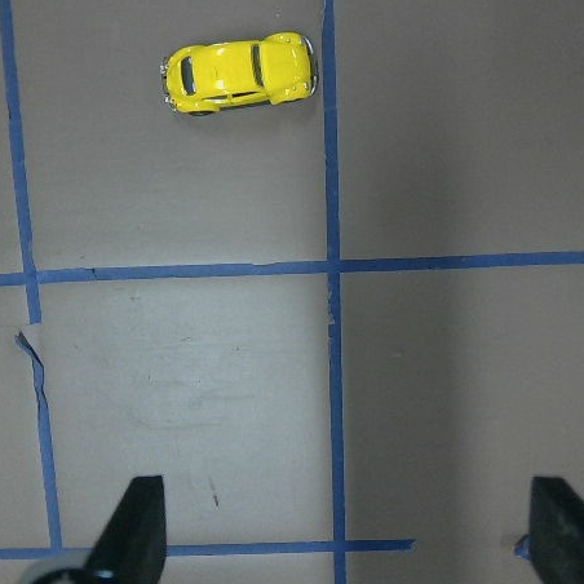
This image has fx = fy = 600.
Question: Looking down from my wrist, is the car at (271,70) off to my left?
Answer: Yes.

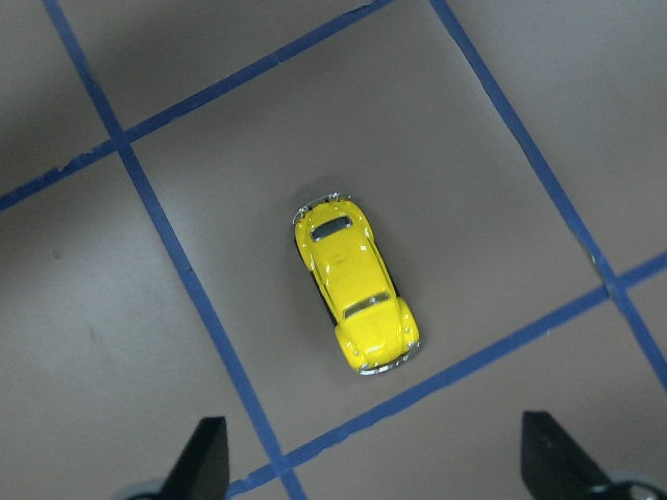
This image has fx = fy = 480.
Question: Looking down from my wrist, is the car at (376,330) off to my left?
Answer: No.

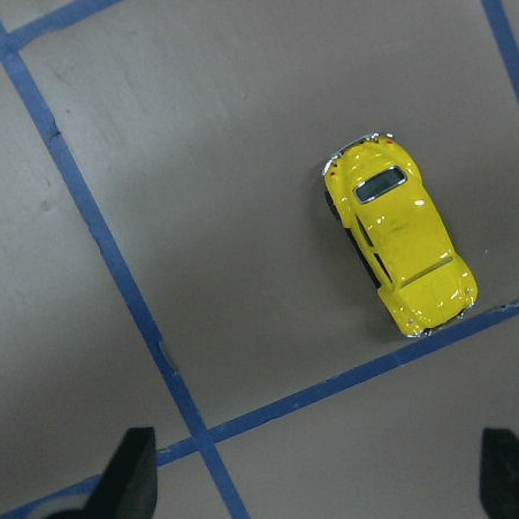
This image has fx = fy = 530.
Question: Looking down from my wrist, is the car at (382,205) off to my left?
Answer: No.

